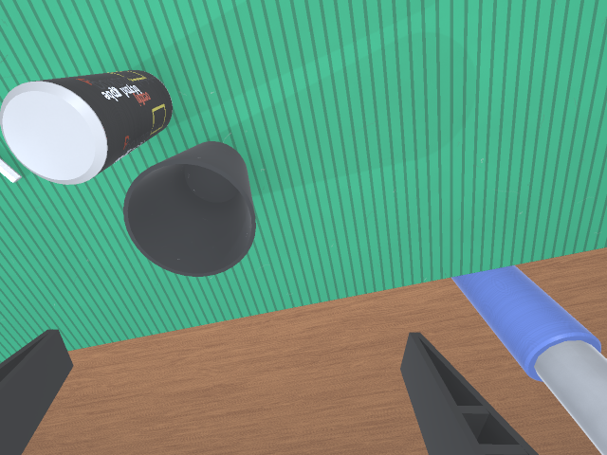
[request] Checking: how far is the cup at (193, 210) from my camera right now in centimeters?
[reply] Around 29.5 centimetres
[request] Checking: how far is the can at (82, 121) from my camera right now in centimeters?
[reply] Around 15.4 centimetres
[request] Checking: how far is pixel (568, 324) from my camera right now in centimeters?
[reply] Around 43.2 centimetres
